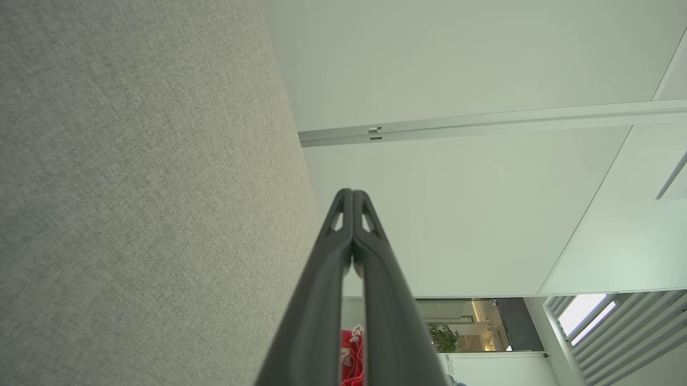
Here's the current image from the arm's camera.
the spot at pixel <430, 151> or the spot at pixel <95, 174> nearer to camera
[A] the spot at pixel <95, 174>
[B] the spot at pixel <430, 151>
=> A
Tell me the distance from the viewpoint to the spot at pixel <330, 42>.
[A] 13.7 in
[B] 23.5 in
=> B
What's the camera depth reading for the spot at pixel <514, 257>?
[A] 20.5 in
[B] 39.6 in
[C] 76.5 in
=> B
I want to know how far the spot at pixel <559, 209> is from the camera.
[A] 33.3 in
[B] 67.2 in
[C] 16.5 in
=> A
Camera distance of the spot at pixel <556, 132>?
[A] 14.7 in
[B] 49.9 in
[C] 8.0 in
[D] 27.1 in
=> D
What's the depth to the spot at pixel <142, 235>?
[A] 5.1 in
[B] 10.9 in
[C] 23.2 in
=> A
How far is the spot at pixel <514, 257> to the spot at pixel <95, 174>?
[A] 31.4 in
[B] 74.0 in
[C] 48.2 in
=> C
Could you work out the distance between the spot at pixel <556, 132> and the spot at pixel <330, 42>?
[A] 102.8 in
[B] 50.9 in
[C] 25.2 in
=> C
